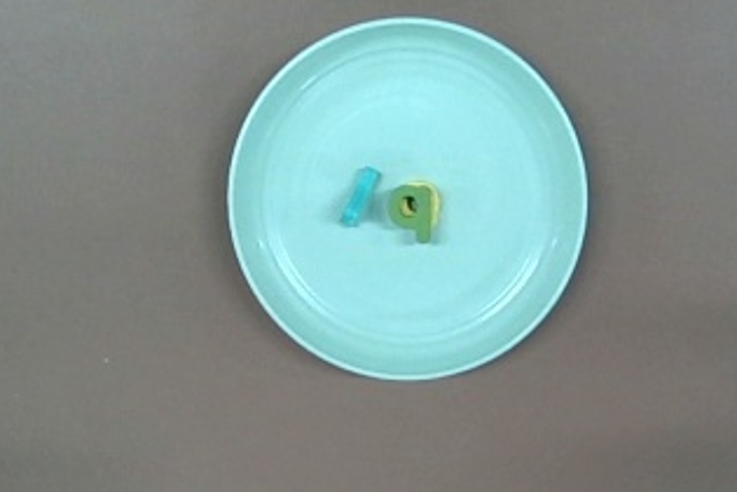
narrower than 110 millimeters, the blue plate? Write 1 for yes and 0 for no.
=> 0
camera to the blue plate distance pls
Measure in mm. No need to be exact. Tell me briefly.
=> 502 millimeters or so.
